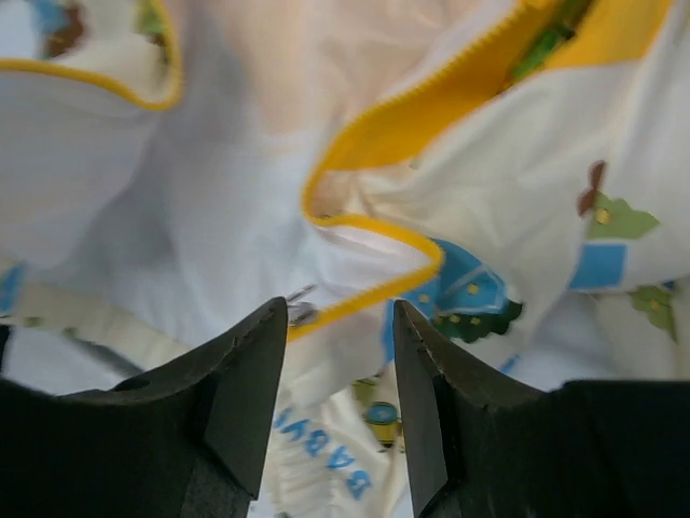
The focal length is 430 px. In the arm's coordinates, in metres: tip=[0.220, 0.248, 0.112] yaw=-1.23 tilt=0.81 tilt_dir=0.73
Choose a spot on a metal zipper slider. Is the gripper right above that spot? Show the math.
Metal zipper slider: at (303, 313)
Spot straight below the gripper: (363, 294)
Gap right in the image: about -0.023 m
Gap up in the image: about -0.008 m
Image right, in the arm's axes = (cos(yaw), sin(yaw)) = (cos(-1.23), sin(-1.23)) = (0.334, -0.942)
Image up, in the arm's axes = (-sin(yaw), cos(yaw)) = (0.942, 0.334)
Move = gap right * image right + gap up * image up = -0.023 * (0.334, -0.942) + (-0.008) * (0.942, 0.334) = (-0.015, 0.019) m
Goal = tip + move = (0.220, 0.248) + (-0.015, 0.019) = (0.205, 0.267) m
Length of the move = sqrt((-0.015)^2 + 0.019^2) = 0.024 m
Lined up (within 0.02 m)? 0.024 >= 0.02, so no
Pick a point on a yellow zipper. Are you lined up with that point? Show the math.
Yellow zipper: at (523, 29)
Spot straight below the gripper: (363, 294)
Gap right in the image: about 0.055 m
Gap up in the image: about 0.102 m
Image right, in the arm's axes = (cos(yaw), sin(yaw)) = (cos(-1.23), sin(-1.23)) = (0.334, -0.942)
Image up, in the arm's axes = (-sin(yaw), cos(yaw)) = (0.942, 0.334)
Move = gap right * image right + gap up * image up = 0.055 * (0.334, -0.942) + 0.102 * (0.942, 0.334) = (0.114, -0.018) m
Goal = tip + move = (0.220, 0.248) + (0.114, -0.018) = (0.334, 0.230) m
Length of the move = sqrt(0.114^2 + (-0.018)^2) = 0.115 m
Lined up (within 0.02 m)? 0.115 >= 0.02, so no
